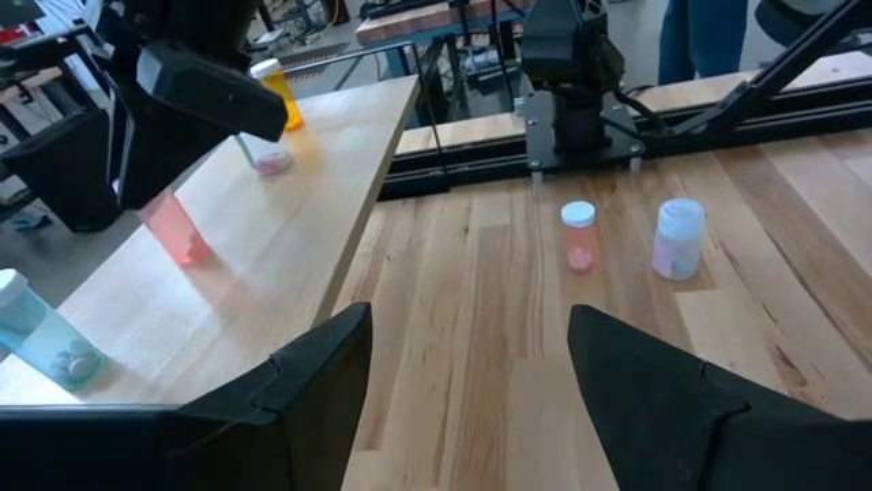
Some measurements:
Follow the gripper's pointing line: does it get within 5cm of the white cap at pixel (579, 212)? Return a boolean.
=> false
left or right for the pink bottle at pixel (165, 217)
=> left
What forward distance along the gripper's pointing direction separates the fingertips from the pink bottle at pixel (165, 217)? Report lengths in cm.
=> about 16.0cm
How far must you still advance to be level with the white cap at pixel (579, 212)? Report lengths in cm.
=> about 25.3cm
